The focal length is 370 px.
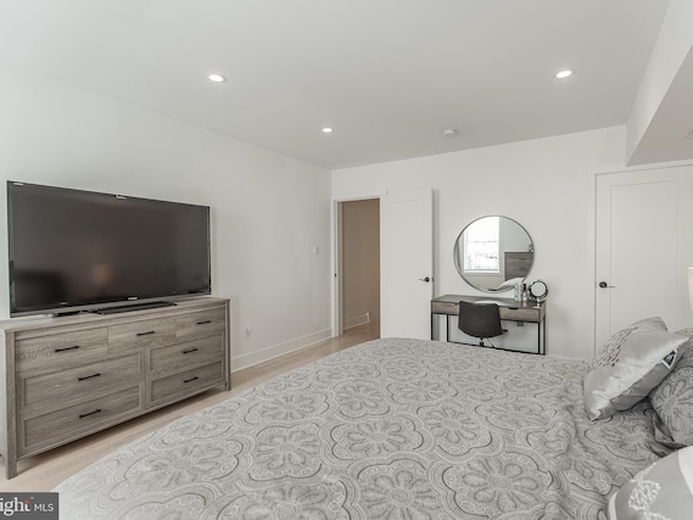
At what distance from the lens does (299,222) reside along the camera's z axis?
486 cm

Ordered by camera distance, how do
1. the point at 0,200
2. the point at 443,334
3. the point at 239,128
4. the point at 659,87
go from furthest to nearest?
1. the point at 443,334
2. the point at 239,128
3. the point at 0,200
4. the point at 659,87

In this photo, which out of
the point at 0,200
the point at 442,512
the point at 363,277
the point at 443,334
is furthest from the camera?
the point at 363,277

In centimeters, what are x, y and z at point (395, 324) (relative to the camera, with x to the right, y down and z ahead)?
(66, 86, 486)

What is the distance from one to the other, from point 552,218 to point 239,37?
135 inches

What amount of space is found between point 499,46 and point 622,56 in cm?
83

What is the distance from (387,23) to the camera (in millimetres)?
1986

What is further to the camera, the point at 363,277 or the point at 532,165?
the point at 363,277

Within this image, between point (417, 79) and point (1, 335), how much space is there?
3.04 meters

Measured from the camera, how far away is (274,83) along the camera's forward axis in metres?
2.70

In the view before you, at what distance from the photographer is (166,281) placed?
316 centimetres

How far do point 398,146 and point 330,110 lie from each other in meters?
1.30

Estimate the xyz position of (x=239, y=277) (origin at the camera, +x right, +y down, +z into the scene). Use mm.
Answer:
(-1156, 186, 4044)

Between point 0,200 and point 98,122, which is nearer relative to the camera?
point 0,200

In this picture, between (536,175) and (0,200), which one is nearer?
(0,200)

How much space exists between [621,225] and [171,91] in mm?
4245

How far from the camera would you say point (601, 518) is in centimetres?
78

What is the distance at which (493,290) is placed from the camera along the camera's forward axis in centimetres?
421

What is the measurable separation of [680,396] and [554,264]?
3028 millimetres

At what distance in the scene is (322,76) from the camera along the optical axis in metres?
2.58

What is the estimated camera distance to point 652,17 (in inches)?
73.4

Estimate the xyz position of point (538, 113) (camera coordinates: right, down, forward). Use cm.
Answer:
(174, -131, 320)

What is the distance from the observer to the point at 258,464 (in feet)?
3.40
